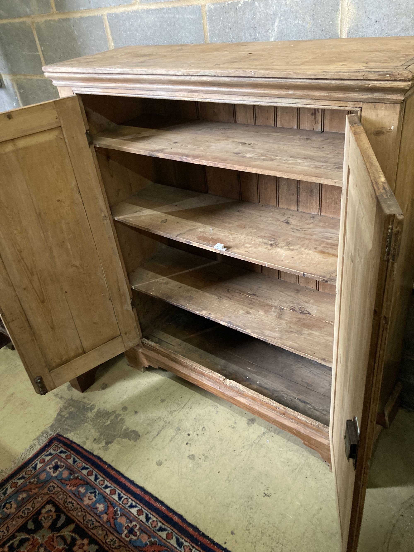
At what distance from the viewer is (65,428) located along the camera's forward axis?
6.35 ft

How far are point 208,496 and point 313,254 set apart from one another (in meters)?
1.01

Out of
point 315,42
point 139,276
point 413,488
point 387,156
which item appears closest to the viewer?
point 387,156

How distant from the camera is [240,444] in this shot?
1.78 metres

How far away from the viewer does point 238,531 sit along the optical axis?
1.49 metres

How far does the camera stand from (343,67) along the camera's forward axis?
3.10ft

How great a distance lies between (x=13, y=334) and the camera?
1.60 meters

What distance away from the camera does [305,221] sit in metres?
1.54

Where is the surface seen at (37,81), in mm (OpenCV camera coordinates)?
(-908, -1045, 2236)

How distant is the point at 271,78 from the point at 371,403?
77 cm

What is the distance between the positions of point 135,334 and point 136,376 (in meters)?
0.27

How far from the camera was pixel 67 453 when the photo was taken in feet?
5.95

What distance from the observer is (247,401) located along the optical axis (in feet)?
5.72

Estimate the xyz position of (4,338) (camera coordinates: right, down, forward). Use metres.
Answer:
(-1.15, 0.35, 2.36)

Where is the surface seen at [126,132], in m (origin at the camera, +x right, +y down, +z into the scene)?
(-0.32, -0.57, 1.67)

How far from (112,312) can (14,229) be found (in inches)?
23.1

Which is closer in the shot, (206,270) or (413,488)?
(413,488)

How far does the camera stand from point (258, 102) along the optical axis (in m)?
1.10

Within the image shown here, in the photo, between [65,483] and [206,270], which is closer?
[65,483]

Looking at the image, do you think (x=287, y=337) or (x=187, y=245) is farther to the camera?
(x=187, y=245)

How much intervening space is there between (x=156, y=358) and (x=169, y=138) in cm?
104

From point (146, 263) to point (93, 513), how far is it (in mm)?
1099

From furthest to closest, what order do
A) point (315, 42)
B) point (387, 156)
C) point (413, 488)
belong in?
point (413, 488)
point (315, 42)
point (387, 156)
